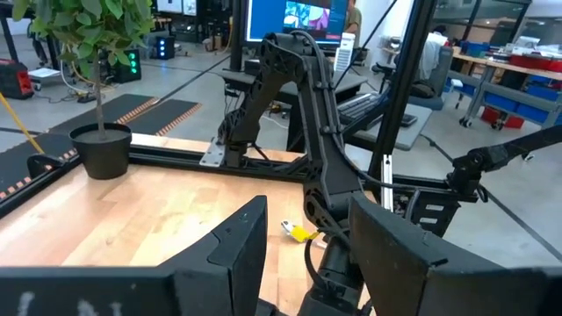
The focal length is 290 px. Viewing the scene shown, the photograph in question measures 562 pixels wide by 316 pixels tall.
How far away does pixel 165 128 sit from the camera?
283.3 centimetres

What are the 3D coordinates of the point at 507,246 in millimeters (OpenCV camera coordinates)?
(1513, 574, 1896)

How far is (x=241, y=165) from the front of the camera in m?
0.72

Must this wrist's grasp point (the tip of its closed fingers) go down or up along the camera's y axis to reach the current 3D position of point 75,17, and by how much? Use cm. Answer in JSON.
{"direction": "up", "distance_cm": 25.2}

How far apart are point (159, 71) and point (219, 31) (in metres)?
1.85

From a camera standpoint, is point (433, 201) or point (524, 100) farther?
point (524, 100)

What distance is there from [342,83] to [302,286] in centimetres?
95.1

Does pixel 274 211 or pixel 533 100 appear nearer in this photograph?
pixel 274 211

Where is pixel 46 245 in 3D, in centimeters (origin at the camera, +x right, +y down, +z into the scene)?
(-38.0, 13.6, 45.2)

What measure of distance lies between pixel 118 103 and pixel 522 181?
14.673 ft

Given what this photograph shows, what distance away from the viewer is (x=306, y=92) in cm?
37.5

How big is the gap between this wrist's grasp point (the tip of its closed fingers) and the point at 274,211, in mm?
503

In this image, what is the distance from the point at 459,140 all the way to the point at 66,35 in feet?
13.15

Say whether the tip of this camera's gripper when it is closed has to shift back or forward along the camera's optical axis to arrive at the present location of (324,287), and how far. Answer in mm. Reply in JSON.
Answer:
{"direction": "forward", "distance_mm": 212}

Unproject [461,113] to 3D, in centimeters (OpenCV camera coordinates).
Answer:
(300.8, -80.0, 476.9)

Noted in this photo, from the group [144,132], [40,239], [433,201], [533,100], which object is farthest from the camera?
[533,100]

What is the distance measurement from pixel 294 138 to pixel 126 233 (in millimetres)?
657

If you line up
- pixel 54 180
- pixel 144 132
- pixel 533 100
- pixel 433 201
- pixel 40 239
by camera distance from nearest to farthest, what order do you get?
pixel 40 239 < pixel 54 180 < pixel 433 201 < pixel 144 132 < pixel 533 100

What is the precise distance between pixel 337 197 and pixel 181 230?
31.6cm

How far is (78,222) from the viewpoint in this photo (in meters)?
0.51

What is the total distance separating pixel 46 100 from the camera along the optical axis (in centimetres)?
322.9

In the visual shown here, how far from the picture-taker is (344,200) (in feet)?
1.16

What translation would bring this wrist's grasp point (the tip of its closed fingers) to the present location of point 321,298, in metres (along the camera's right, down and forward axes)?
(0.032, 0.132, 0.204)

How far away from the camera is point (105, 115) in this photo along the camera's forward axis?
9.664 ft

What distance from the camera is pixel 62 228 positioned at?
0.49m

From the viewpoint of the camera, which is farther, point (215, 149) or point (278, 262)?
point (215, 149)

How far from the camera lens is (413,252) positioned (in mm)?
64
